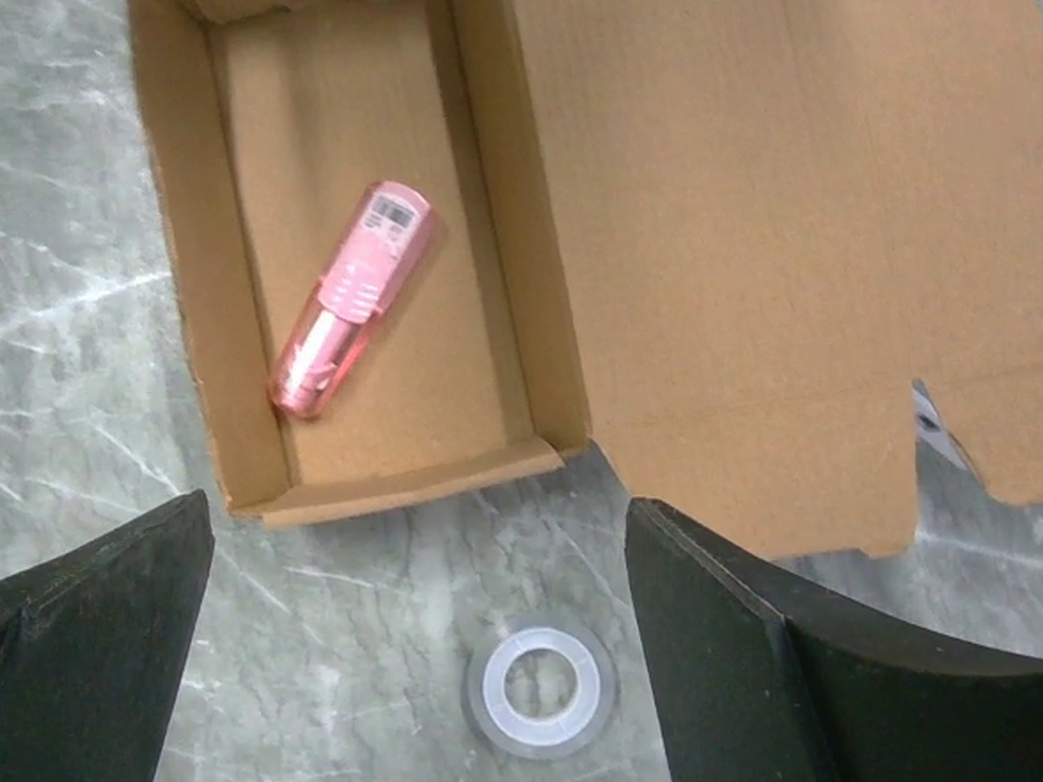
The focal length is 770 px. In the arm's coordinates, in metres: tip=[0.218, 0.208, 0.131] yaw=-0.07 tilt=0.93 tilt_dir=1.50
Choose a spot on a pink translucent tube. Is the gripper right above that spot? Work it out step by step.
Pink translucent tube: pixel (385, 240)
Spot straight below the gripper: (428, 502)
Offset right in the image ≈ -0.016 m
Offset up in the image ≈ 0.085 m
Image right, in the arm's axes = (cos(yaw), sin(yaw)) = (cos(-0.07), sin(-0.07)) = (0.998, -0.070)
Image up, in the arm's axes = (-sin(yaw), cos(yaw)) = (0.070, 0.998)
Move = offset right * image right + offset up * image up = -0.016 * (0.998, -0.070) + 0.085 * (0.070, 0.998) = (-0.010, 0.086) m
Target = tip + move = (0.218, 0.208) + (-0.010, 0.086) = (0.208, 0.294) m
Length of the move = sqrt((-0.010)^2 + 0.086^2) = 0.087 m
Lined up (within 0.02 m)? 0.087 >= 0.02, so no
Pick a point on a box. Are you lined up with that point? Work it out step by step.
Box: pixel (751, 187)
Spot straight below the gripper: (428, 502)
Offset right in the image ≈ 0.090 m
Offset up in the image ≈ 0.089 m
Image right, in the arm's axes = (cos(yaw), sin(yaw)) = (cos(-0.07), sin(-0.07)) = (0.998, -0.070)
Image up, in the arm's axes = (-sin(yaw), cos(yaw)) = (0.070, 0.998)
Move = offset right * image right + offset up * image up = 0.090 * (0.998, -0.070) + 0.089 * (0.070, 0.998) = (0.096, 0.083) m
Target = tip + move = (0.218, 0.208) + (0.096, 0.083) = (0.314, 0.291) m
Length of the move = sqrt(0.096^2 + 0.083^2) = 0.127 m
Lined up (within 0.02 m)? 0.127 >= 0.02, so no
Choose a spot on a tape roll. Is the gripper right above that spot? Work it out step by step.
Tape roll: pixel (547, 736)
Spot straight below the gripper: (428, 502)
Offset right in the image ≈ 0.040 m
Offset up in the image ≈ -0.083 m
Image right, in the arm's axes = (cos(yaw), sin(yaw)) = (cos(-0.07), sin(-0.07)) = (0.998, -0.070)
Image up, in the arm's axes = (-sin(yaw), cos(yaw)) = (0.070, 0.998)
Move = offset right * image right + offset up * image up = 0.040 * (0.998, -0.070) + (-0.083) * (0.070, 0.998) = (0.034, -0.086) m
Target = tip + move = (0.218, 0.208) + (0.034, -0.086) = (0.252, 0.122) m
Length of the move = sqrt(0.034^2 + (-0.086)^2) = 0.092 m
Lined up (within 0.02 m)? 0.092 >= 0.02, so no
